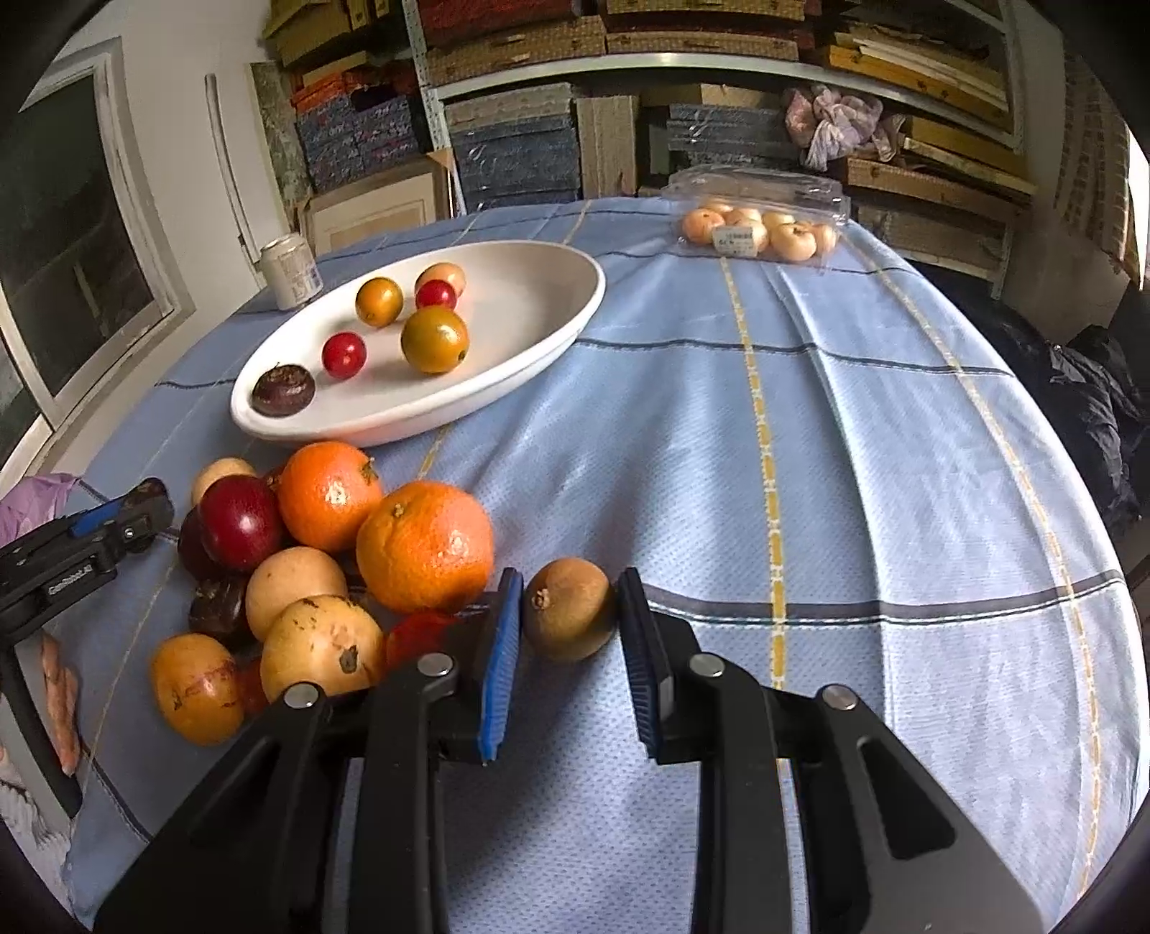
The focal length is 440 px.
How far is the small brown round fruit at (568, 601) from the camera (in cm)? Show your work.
Actual span: about 2.8 cm
Endpoints: (568, 557), (568, 661)
Span in pixels = 661 - 557 = 104 px
Distance from the camera = focal length * actual span / span in pixels = 440 * 2.8 / 104 = 11.8 cm
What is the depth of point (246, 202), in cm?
99.6
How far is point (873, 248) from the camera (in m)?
0.33
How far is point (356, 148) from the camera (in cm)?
111.4
